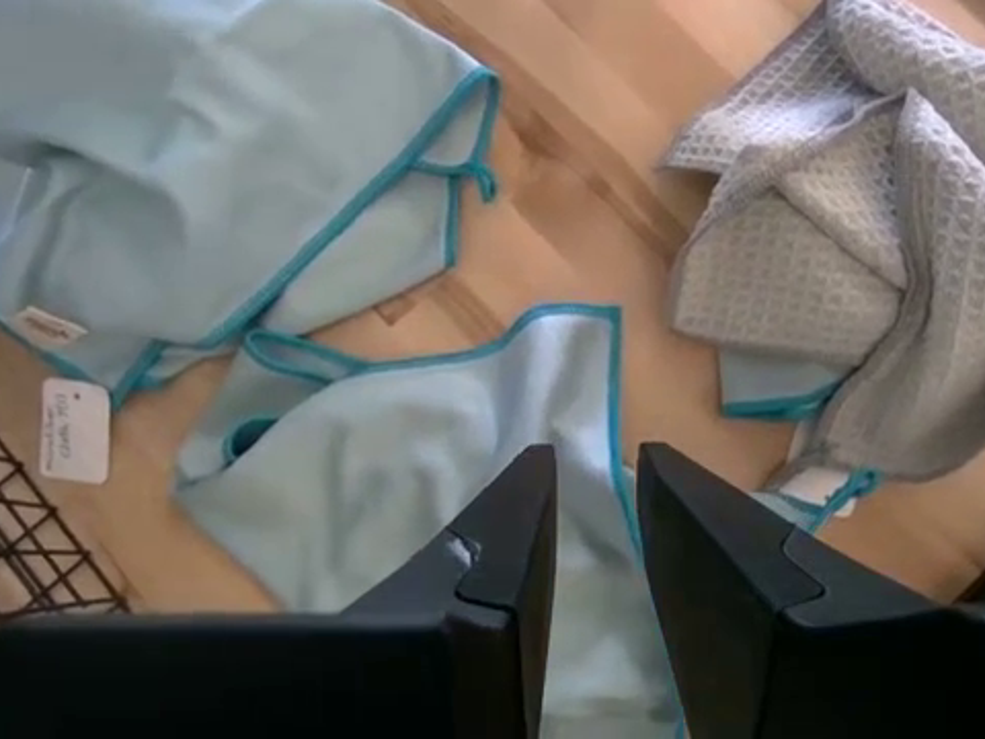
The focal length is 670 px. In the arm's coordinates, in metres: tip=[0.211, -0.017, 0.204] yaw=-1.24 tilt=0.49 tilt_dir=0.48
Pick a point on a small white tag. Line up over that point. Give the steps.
Small white tag: at (74, 401)
Spot straight below the gripper: (608, 461)
Error right in the image ≈ -0.261 m
Error up in the image ≈ 0.027 m
Image right, in the arm's axes = (cos(yaw), sin(yaw)) = (cos(-1.24), sin(-1.24)) = (0.325, -0.946)
Image up, in the arm's axes = (-sin(yaw), cos(yaw)) = (0.946, 0.325)
Move = error right · image right + error up · image up = -0.261 · (0.325, -0.946) + 0.027 · (0.946, 0.325) = (-0.059, 0.256) m
New position = tip + move = (0.211, -0.017) + (-0.059, 0.256) = (0.152, 0.239) m
Distance to move = √((-0.059)² + 0.256²) = 0.263 m
Lined up to begin with (within 0.02 m)? 0.263 ≥ 0.02, so no
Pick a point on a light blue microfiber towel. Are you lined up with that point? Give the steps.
Light blue microfiber towel: at (343, 450)
Spot straight below the gripper: (608, 461)
Error right in the image ≈ -0.121 m
Error up in the image ≈ 0.005 m
Image right, in the arm's axes = (cos(yaw), sin(yaw)) = (cos(-1.24), sin(-1.24)) = (0.325, -0.946)
Image up, in the arm's axes = (-sin(yaw), cos(yaw)) = (0.946, 0.325)
Move = error right · image right + error up · image up = -0.121 · (0.325, -0.946) + 0.005 · (0.946, 0.325) = (-0.035, 0.116) m
New position = tip + move = (0.211, -0.017) + (-0.035, 0.116) = (0.176, 0.099) m
Distance to move = √((-0.035)² + 0.116²) = 0.121 m
Lined up (within 0.02 m)? 0.121 ≥ 0.02, so no
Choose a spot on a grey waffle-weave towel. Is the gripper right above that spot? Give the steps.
Grey waffle-weave towel: at (951, 239)
Spot straight below the gripper: (608, 461)
Error right in the image ≈ 0.130 m
Error up in the image ≈ 0.084 m
Image right, in the arm's axes = (cos(yaw), sin(yaw)) = (cos(-1.24), sin(-1.24)) = (0.325, -0.946)
Image up, in the arm's axes = (-sin(yaw), cos(yaw)) = (0.946, 0.325)
Move = error right · image right + error up · image up = 0.130 · (0.325, -0.946) + 0.084 · (0.946, 0.325) = (0.122, -0.096) m
New position = tip + move = (0.211, -0.017) + (0.122, -0.096) = (0.333, -0.113) m
Distance to move = √(0.122² + (-0.096)²) = 0.155 m
Lined up (within 0.02 m)? 0.155 ≥ 0.02, so no
